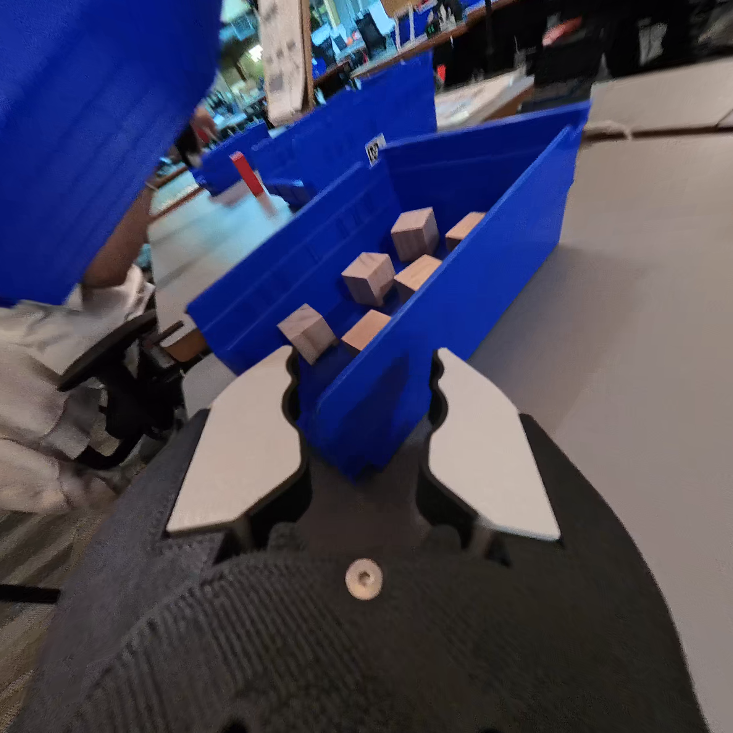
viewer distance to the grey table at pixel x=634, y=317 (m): 0.213
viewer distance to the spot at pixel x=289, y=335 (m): 0.289
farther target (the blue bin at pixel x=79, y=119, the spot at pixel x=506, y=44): spot at pixel x=506, y=44
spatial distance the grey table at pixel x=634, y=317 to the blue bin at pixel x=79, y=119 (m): 0.343
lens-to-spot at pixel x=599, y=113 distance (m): 0.414
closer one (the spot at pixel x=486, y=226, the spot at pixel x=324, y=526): spot at pixel x=486, y=226
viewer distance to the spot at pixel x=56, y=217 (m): 0.171
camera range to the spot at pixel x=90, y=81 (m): 0.146
